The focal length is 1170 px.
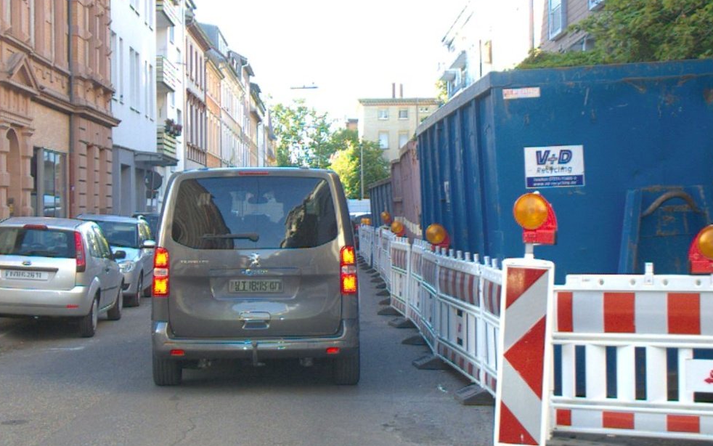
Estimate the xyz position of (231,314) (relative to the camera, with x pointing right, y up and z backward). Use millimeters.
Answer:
(-1038, -722, -9657)

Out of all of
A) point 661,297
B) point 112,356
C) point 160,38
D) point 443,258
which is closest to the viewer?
point 661,297

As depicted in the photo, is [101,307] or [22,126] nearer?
[101,307]

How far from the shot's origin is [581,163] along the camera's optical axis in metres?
8.97

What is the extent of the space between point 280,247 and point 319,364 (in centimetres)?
102

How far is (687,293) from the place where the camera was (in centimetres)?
749

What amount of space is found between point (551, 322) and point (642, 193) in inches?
86.4

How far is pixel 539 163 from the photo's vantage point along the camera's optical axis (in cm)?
895

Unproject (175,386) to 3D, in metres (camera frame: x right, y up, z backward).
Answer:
(-1.55, -1.34, -9.99)

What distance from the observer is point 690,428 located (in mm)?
7418

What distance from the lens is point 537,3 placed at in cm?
5455

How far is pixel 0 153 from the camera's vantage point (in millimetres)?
23516

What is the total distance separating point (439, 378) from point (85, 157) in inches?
865

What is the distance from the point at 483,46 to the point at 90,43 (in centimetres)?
3896

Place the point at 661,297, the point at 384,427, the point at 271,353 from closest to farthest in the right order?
the point at 661,297, the point at 384,427, the point at 271,353

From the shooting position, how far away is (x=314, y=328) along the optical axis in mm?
9712

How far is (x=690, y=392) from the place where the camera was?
9.80 metres

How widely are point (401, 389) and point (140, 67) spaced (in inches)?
1341

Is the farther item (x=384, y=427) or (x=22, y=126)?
(x=22, y=126)

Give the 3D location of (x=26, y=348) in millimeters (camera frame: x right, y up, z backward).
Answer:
(-4013, -1454, -14103)

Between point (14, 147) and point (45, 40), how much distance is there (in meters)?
3.67

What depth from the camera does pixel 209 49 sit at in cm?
6738

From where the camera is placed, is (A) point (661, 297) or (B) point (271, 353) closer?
(A) point (661, 297)
